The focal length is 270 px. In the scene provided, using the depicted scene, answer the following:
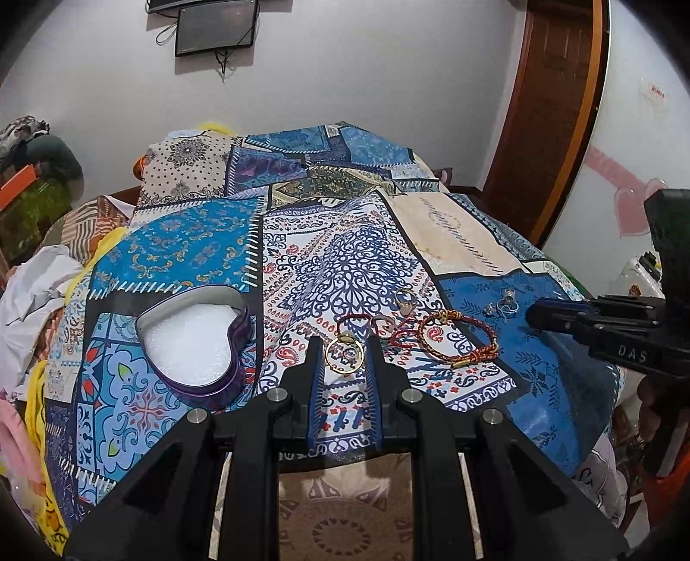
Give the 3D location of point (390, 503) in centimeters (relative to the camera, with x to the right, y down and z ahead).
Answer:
(2.1, 10.9, 9.2)

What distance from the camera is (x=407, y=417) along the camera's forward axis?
7.3 cm

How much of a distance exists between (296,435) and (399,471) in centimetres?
7.3

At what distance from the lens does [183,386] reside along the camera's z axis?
139 mm

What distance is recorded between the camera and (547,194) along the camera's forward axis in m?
1.348

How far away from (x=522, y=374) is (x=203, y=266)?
314 millimetres

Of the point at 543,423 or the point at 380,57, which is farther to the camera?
the point at 380,57

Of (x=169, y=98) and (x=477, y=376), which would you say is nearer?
(x=477, y=376)

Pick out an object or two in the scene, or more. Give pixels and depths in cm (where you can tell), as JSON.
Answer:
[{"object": "patchwork bedspread", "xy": [345, 276], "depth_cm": 22.1}, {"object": "silver rings", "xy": [504, 304]}, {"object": "dark screen", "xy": [215, 26]}, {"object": "thin red cord bracelet", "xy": [357, 318]}, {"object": "gold hoop", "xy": [327, 358]}, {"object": "open heart-shaped purple tin", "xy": [215, 386], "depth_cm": 14.6}]

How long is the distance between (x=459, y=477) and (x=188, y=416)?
0.078 meters

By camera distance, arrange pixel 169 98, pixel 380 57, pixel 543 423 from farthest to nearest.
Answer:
1. pixel 380 57
2. pixel 169 98
3. pixel 543 423

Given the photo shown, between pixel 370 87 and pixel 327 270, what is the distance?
1517 mm

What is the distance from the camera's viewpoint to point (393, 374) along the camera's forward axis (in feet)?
0.312

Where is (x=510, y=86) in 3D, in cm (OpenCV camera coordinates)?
(129.0, -149.7, 136.3)

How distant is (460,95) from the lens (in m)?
1.419

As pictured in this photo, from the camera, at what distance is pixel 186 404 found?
0.155m

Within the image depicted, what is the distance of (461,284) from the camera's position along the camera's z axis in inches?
9.06

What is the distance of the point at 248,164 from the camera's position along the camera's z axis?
58.1cm
